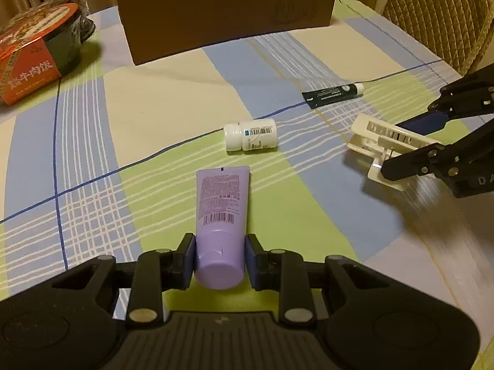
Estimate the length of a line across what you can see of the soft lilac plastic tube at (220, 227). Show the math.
Actual size: about 2.8 cm
Edges: (196, 227), (245, 228)
Size in pixels = sqrt((245 - 196)^2 + (228 - 227)^2) = 49 px
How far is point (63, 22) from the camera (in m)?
0.260
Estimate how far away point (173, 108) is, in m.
0.283
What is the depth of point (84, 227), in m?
0.209
